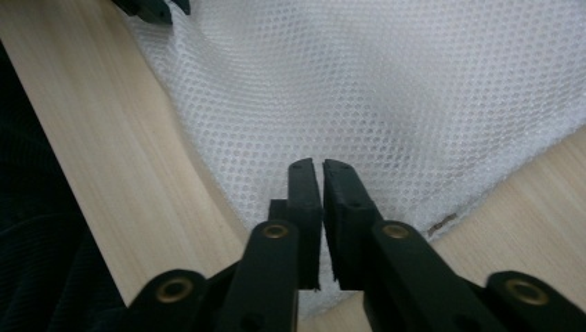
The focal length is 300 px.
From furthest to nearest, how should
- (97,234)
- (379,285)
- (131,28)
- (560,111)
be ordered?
(131,28) → (97,234) → (560,111) → (379,285)

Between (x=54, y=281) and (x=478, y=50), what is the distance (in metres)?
0.271

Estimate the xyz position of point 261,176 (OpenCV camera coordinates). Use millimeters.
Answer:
(-14, 5, 140)

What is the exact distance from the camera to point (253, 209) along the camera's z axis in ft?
0.450

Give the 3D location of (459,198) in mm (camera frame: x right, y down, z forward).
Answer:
(72, 14, 129)

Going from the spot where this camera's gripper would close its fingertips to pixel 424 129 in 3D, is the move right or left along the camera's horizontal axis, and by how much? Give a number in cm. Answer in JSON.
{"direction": "right", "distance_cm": 5.3}

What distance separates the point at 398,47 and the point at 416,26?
16 millimetres

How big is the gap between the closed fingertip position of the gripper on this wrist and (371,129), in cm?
4.6

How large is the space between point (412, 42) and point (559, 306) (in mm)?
146

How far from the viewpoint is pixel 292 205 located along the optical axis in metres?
0.071

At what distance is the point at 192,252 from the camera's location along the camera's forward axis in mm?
148

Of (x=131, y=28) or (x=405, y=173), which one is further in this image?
(x=131, y=28)

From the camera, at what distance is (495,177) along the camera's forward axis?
5.09 inches

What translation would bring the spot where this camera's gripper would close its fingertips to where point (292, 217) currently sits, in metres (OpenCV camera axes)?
(-0.009, 0.006, -0.041)

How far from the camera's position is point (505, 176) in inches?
5.19

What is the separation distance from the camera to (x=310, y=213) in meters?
0.070

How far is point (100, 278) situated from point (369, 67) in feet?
0.656

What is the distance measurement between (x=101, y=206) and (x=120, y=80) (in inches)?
2.82

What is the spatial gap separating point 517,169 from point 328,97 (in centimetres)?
9.3

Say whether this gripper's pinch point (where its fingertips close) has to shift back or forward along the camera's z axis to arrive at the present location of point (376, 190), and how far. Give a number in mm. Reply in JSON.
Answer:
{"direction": "forward", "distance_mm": 23}

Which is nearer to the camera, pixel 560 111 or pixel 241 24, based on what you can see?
pixel 560 111

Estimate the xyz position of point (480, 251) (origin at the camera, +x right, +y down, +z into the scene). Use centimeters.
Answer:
(8.6, 3.9, 13.7)

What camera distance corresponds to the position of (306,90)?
158mm

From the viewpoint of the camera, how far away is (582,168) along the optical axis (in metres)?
0.140

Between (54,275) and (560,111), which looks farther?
(54,275)

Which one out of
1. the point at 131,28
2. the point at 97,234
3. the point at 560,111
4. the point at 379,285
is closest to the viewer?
the point at 379,285

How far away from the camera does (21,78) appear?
0.177 metres
